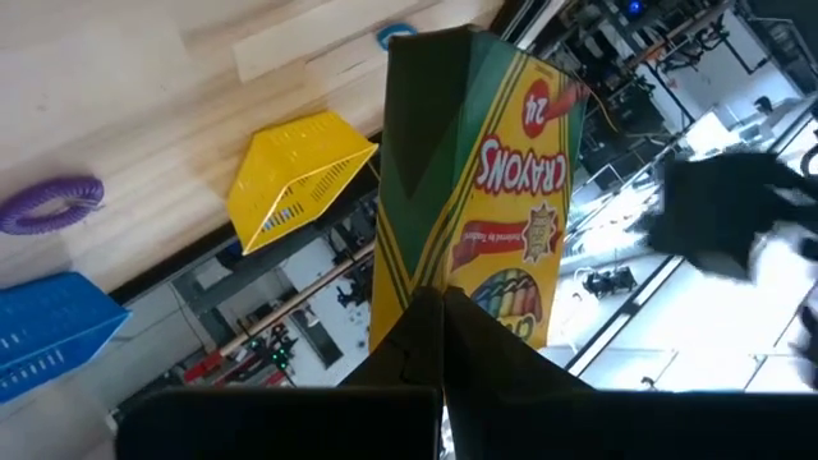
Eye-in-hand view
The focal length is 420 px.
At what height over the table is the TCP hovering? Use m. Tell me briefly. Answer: I'd estimate 0.176 metres.
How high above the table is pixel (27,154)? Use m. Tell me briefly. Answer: Its height is 0.000 metres.
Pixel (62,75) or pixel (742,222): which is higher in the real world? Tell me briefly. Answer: It's pixel (742,222).
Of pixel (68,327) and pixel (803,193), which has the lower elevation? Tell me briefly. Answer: It's pixel (68,327).
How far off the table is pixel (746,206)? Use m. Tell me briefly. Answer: It's 0.231 metres up.
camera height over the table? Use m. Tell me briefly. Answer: The camera is at 0.160 metres.
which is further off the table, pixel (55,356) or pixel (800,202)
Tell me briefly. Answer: It's pixel (800,202).
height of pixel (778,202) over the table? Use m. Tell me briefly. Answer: It's 0.239 metres up.
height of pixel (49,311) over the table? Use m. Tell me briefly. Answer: It's 0.029 metres up.
